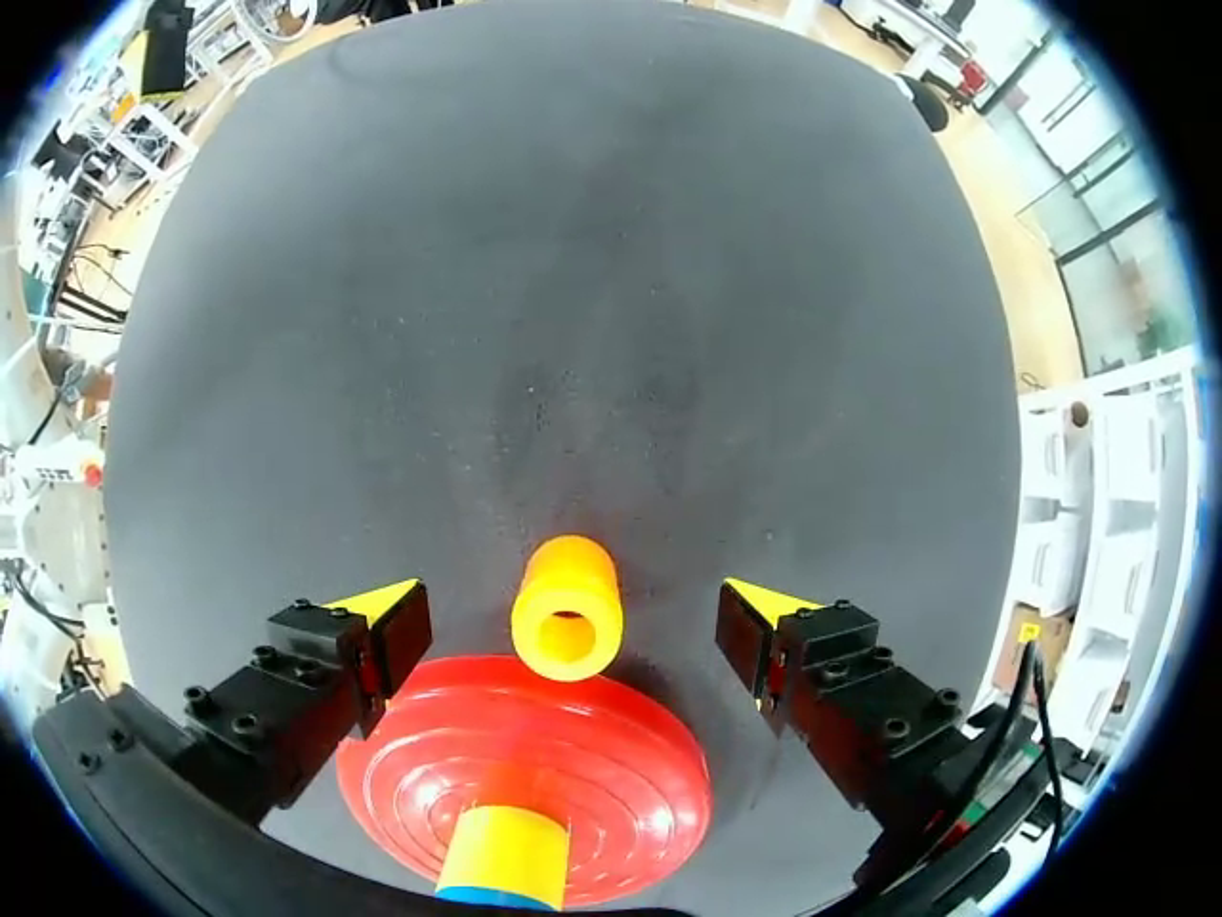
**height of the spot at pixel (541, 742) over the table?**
Around 21 millimeters.

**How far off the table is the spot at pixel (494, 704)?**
Around 20 millimeters.

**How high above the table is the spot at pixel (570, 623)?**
Around 41 millimeters.

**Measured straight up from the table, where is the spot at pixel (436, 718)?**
Around 22 millimeters.

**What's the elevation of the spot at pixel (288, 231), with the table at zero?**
Around 0 millimeters.

